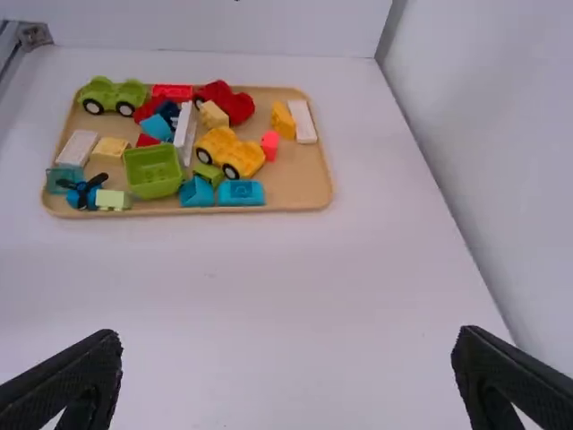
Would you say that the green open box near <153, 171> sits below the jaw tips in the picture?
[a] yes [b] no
b
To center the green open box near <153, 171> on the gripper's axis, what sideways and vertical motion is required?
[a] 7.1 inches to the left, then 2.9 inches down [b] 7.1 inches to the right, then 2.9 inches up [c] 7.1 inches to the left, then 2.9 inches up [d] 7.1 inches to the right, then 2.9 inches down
a
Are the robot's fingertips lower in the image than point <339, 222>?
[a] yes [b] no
a
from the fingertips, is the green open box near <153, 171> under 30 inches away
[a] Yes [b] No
a
